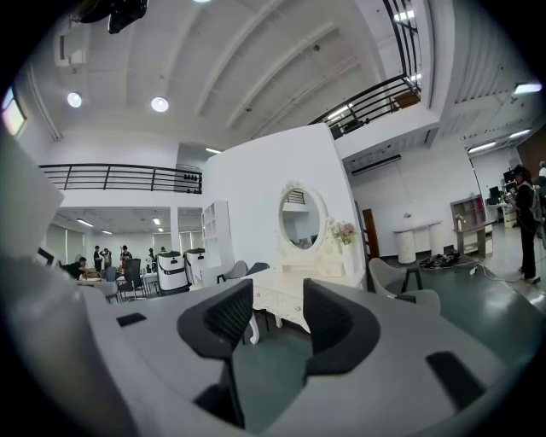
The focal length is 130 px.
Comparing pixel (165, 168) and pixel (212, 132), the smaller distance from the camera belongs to pixel (165, 168).
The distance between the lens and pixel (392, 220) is 8 feet.
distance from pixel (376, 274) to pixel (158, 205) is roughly 15 feet
